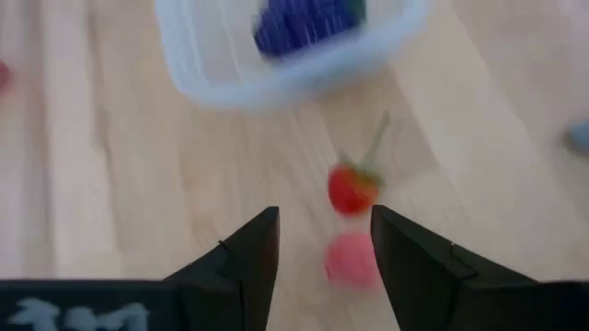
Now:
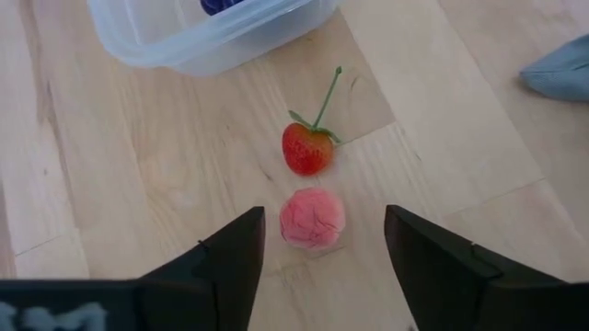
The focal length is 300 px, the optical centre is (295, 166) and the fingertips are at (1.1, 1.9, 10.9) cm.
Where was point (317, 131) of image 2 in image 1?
[363, 175]
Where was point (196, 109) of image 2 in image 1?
[244, 145]
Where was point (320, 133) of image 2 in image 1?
[367, 177]
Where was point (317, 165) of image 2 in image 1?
[362, 207]
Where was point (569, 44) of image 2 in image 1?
out of view
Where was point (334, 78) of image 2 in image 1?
[382, 123]
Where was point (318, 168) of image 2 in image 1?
[362, 211]
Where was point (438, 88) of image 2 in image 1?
[485, 142]
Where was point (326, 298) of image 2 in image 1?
out of view
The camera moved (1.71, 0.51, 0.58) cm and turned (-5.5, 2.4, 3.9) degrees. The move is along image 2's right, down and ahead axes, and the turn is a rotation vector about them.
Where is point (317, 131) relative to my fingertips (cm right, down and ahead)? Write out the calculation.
Match in image 1: (363, 175)
Lens distortion: small
Corrected for the turn = (363, 175) rotated by (5.5, -2.4, -3.9) degrees = (350, 142)
Parallax in x = 350 - 317 = 33 px
Pixels from centre = 350 - 295 = 55 px
Depth = (focal length * move right - pixels from centre * move ahead) / parallax = (300 * 1.71 - 55 * 0.58) / 33 = (513 - 31.9) / 33 = 481.1 / 33 = 14.6 cm
Right of the camera = (x - centre x) * depth / focal length = (317 - 295) * 14.6 / 300 = 1.1 cm
Down from the camera = (y - centre y) * depth / focal length = (131 - 166) * 14.6 / 300 = -1.7 cm
From the fingertips = (right, down, depth) - fingertips = (1.1, -1.7, 14.6) - (1.1, 1.9, 10.9) = (0.0, -3.6, 3.7) cm
If I closed now, would that point be between the fingertips? no
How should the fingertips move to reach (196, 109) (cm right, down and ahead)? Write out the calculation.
Match in image 1: (244, 145)
Lens distortion: small
Corrected for the turn = (244, 145) rotated by (5.5, -2.4, -3.9) degrees = (228, 120)
Parallax in x = 228 - 196 = 32 px
Pixels from centre = 228 - 295 = -67 px
Depth = (focal length * move right - pixels from centre * move ahead) / parallax = (300 * 1.71 - (-67) * 0.58) / 32 = (513 - (-38.86)) / 32 = 551.86 / 32 = 17.2 cm
Right of the camera = (x - centre x) * depth / focal length = (196 - 295) * 17.2 / 300 = -5.7 cm
Down from the camera = (y - centre y) * depth / focal length = (109 - 166) * 17.2 / 300 = -3.3 cm
From the fingertips = (right, down, depth) - fingertips = (-5.7, -3.3, 17.2) - (1.1, 1.9, 10.9) = (-6.8, -5.2, 6.3) cm
If I closed now, would that point be between the fingertips? no
